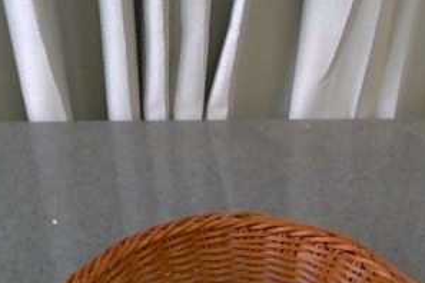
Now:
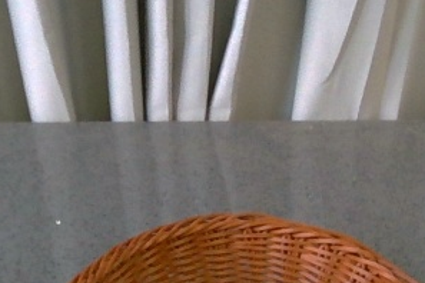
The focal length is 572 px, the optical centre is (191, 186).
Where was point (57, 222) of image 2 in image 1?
[54, 221]
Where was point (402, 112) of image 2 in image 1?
[400, 110]
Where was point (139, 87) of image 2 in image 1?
[136, 86]
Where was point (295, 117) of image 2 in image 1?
[292, 116]
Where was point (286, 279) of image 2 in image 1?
[283, 277]
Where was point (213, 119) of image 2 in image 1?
[211, 118]
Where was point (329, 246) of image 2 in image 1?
[325, 244]
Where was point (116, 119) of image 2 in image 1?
[113, 118]
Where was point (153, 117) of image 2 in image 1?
[150, 116]
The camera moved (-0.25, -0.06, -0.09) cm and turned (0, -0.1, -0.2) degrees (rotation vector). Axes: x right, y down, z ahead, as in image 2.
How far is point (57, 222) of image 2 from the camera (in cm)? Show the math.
In image 1: (54, 221)
Lens distortion: small
With the camera's turn undone = (54, 221) rotated by (0, 0.1, 0.2) degrees = (55, 221)
Disparity in x = 55 - 57 = -2 px, too small to triangulate
Estimated depth ≈ 51.8 cm
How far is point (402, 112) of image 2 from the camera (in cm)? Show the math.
In image 1: (400, 110)
Lens distortion: small
With the camera's turn undone = (400, 110) rotated by (0, 0.1, 0.2) degrees = (401, 111)
Disparity in x = 401 - 402 = -1 px, too small to triangulate
Estimated depth ≈ 68.0 cm
